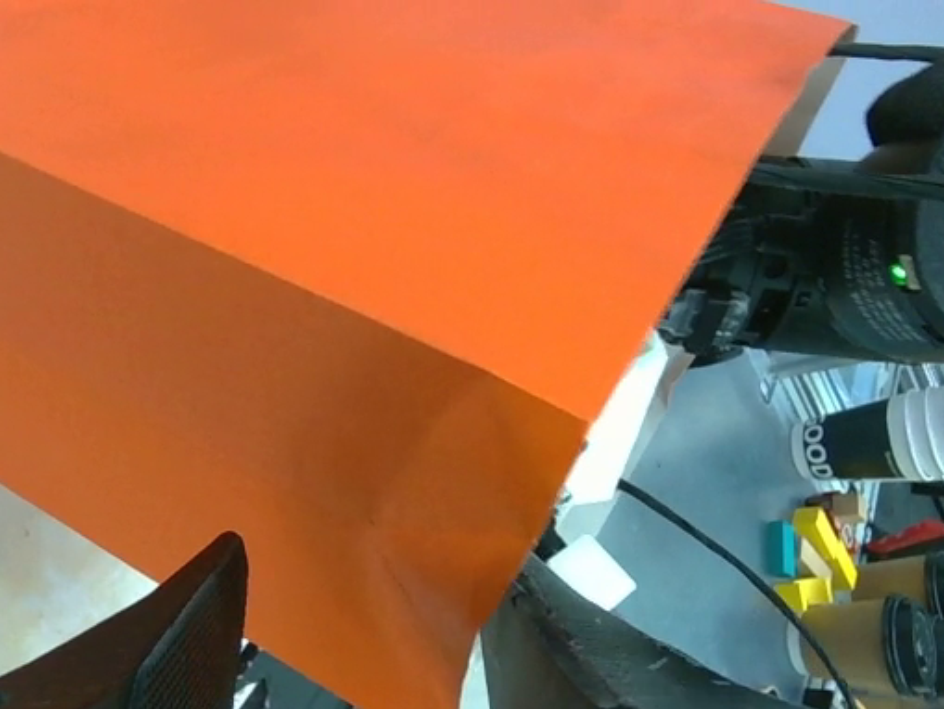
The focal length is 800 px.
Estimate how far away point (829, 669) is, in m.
0.695
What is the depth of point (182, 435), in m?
0.146
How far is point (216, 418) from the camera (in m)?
0.136
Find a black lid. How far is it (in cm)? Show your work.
Position in the image: (907, 622)
Endpoints: (909, 600), (909, 695)
Apparent size = 695 − 600 = 95 px
True size ≈ 8.2 cm
Distance = focal length × true size / apparent size = 800 × 8.2 / 95 = 69.1 cm
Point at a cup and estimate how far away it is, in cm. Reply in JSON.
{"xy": [930, 580], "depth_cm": 80.0}
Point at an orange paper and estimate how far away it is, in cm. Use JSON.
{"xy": [242, 258], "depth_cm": 11.0}
